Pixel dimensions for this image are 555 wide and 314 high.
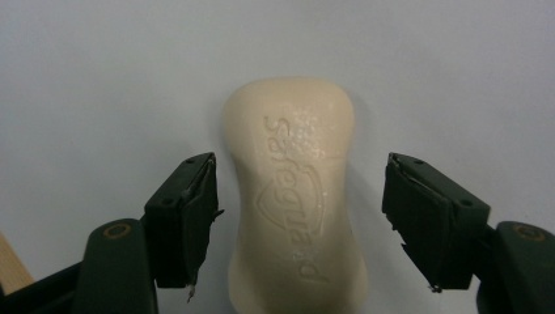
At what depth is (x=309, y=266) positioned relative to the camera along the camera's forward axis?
9.3 cm

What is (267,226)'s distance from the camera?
0.095 metres

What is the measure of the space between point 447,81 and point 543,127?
0.156 ft

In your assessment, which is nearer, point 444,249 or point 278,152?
point 444,249

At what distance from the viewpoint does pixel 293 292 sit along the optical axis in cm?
9.3

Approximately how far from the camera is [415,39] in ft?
0.433

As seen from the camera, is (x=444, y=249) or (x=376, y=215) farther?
(x=376, y=215)

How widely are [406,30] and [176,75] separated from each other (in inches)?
4.31

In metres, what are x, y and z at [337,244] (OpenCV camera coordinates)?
(0.020, 0.030, 0.096)

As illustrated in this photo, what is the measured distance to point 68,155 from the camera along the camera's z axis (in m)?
0.128

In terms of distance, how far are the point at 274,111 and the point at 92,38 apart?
10.1 centimetres

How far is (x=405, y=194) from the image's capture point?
0.085 metres

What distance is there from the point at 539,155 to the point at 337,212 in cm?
10.4

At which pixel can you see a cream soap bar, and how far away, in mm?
[295, 196], 96 mm

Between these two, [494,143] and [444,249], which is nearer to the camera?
[444,249]

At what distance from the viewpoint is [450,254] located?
0.220 ft

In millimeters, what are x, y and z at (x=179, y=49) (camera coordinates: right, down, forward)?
(-45, -51, 133)

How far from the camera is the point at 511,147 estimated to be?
0.418 ft
